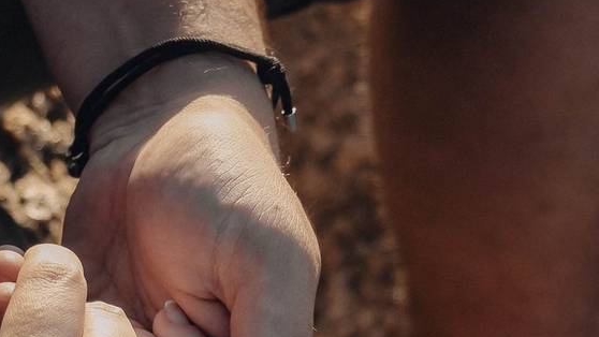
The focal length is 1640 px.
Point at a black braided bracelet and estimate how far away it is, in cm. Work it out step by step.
Pixel: (157, 58)
Edges: (79, 110), (279, 60)
Size in pixels = sqrt((279 - 79)^2 + (110 - 60)^2) = 206 px
True size: about 6.6 cm
Depth = focal length * true size / size in pixels = 1640 * 6.6 / 206 = 52.5 cm
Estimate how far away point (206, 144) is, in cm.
47.8
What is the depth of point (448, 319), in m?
0.74
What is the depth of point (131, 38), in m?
0.53
